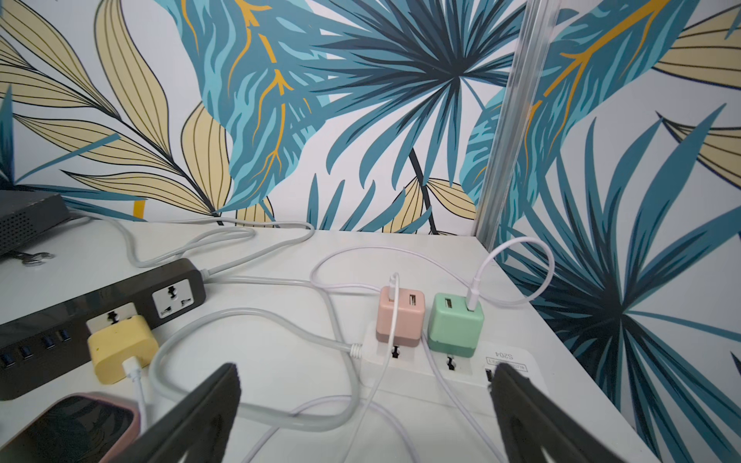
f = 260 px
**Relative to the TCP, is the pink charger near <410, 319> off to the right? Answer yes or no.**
Yes.

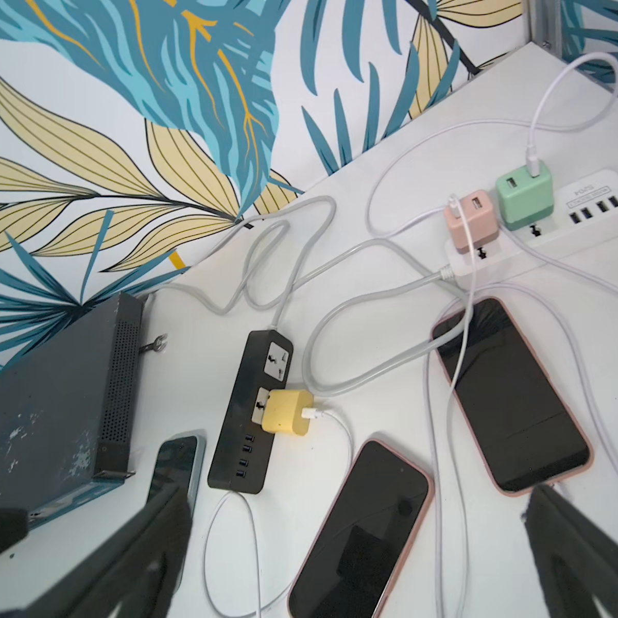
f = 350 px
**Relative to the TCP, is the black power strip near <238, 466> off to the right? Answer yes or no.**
No.

